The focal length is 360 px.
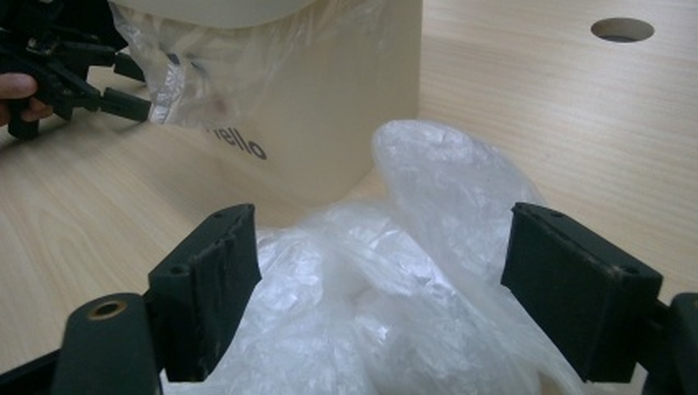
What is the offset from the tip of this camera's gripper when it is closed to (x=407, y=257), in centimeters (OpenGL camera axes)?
(1.5, -1.5, -3.1)

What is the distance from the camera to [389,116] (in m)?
0.255

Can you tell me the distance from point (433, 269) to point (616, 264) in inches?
3.00

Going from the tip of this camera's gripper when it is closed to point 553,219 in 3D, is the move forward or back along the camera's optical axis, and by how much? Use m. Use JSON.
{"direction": "back", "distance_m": 0.026}

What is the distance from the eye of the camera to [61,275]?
24.9 centimetres

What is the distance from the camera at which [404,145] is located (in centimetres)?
14.4

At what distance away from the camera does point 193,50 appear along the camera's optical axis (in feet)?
0.580

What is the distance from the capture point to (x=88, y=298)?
9.15 inches

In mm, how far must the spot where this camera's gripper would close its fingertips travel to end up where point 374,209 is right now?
56

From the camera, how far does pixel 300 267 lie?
0.141 m

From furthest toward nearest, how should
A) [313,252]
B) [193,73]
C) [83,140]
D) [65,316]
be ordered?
[83,140], [65,316], [193,73], [313,252]

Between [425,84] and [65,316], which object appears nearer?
[65,316]

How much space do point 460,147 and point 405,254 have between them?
4.8 cm

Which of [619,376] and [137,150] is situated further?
[137,150]

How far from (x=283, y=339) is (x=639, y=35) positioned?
42.8 cm

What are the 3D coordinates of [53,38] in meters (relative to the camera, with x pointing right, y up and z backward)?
(-0.279, 0.152, -0.336)

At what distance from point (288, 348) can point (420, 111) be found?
237 millimetres

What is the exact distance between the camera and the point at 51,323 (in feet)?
0.740

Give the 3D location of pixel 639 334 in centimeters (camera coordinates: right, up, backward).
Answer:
(5.5, -2.6, -6.7)

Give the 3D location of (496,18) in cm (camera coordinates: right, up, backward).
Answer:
(16.2, 19.6, -38.7)

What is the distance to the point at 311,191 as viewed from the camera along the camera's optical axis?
24.1 centimetres

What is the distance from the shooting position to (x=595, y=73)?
0.987 feet

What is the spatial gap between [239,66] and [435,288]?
13.1 centimetres

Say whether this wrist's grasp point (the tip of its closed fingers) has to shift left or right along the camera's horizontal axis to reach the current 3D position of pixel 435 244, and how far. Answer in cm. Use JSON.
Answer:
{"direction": "right", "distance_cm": 2.6}

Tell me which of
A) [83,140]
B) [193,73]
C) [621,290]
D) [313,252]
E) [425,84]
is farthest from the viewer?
[83,140]

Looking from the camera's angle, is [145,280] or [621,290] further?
[145,280]

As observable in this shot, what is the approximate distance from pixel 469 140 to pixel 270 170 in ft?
0.466
